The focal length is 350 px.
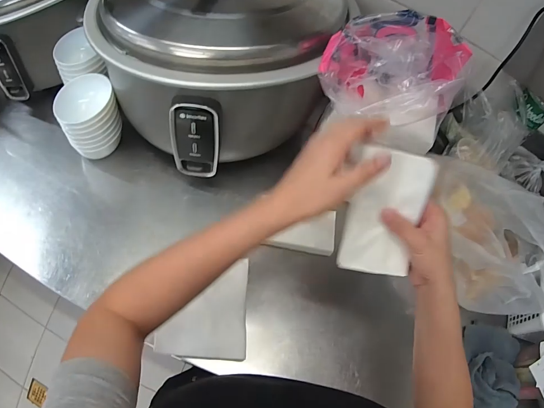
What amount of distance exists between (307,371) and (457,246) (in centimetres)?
30.8

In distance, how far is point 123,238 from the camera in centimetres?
53.0

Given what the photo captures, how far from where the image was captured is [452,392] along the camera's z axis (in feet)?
1.059

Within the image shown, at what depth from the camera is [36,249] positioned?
477 millimetres

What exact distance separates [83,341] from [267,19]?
436mm

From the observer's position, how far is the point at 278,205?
1.030 feet

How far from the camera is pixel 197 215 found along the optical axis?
0.577 meters

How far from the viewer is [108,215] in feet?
1.772

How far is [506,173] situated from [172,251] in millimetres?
727

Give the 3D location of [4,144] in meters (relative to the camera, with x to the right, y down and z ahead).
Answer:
(-0.566, -0.128, 0.555)

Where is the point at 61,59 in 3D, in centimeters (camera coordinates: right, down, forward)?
(-39.0, -26.5, 50.4)

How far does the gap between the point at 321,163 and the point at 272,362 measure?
0.328 metres

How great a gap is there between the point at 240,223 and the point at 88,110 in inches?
15.25

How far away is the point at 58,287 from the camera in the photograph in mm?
465

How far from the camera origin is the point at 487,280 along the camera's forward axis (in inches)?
18.89

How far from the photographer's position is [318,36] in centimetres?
41.8

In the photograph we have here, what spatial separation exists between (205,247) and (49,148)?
1.622 ft

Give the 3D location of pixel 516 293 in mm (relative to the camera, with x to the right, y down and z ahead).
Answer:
(397, 145, 443)
